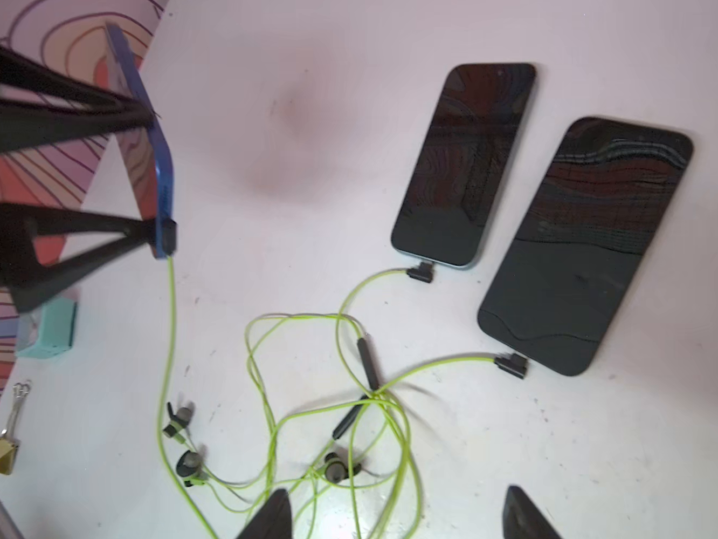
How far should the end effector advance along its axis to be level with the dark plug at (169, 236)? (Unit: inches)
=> 5.6in along the approach axis.
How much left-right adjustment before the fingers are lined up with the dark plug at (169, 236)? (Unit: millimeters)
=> Roughly 135mm left.
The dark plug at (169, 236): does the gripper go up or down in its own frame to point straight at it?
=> Move up.
